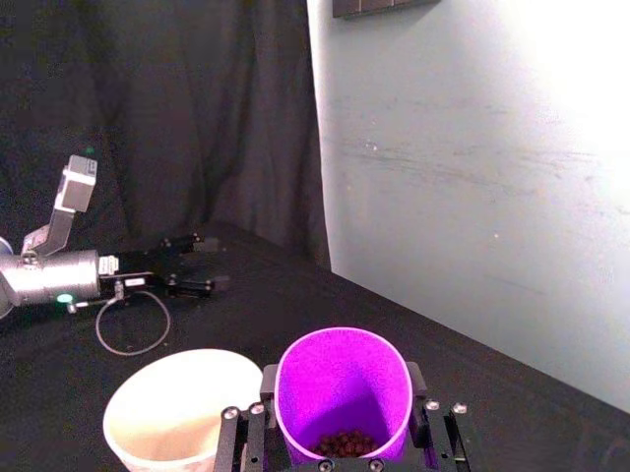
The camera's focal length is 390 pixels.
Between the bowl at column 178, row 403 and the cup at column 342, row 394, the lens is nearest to the cup.
